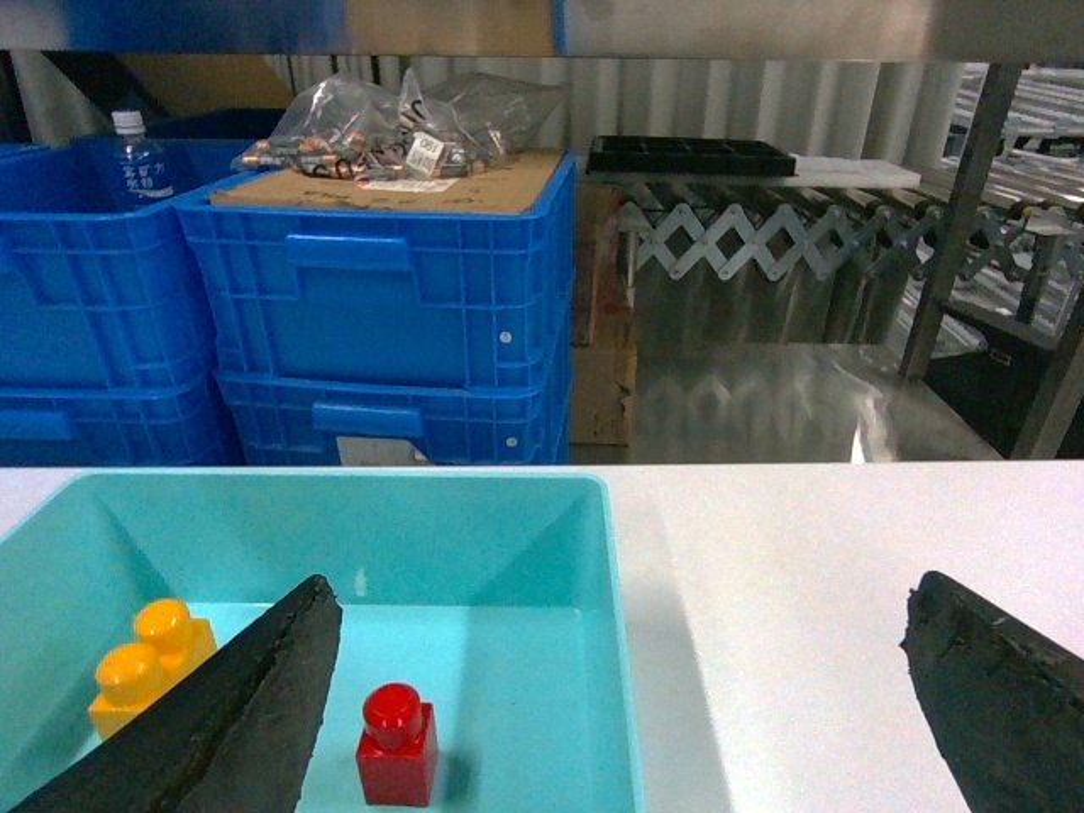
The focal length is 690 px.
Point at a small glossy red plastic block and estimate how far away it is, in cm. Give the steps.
Position in the image: (397, 749)
Edges: (360, 741), (438, 747)
Size in pixels = √((438 − 360)² + (747 − 741)²) = 78 px
Actual size ≈ 3.7 cm
Distance from the camera = focal length × actual size / size in pixels = 690 × 3.7 / 78 = 32.7 cm
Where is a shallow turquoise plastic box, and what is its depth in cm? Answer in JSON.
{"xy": [476, 580], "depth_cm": 43.4}
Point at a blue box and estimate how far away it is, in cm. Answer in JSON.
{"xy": [375, 297], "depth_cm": 59.6}
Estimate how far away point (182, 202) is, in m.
0.592
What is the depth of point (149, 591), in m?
0.437
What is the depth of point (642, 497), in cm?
56.5
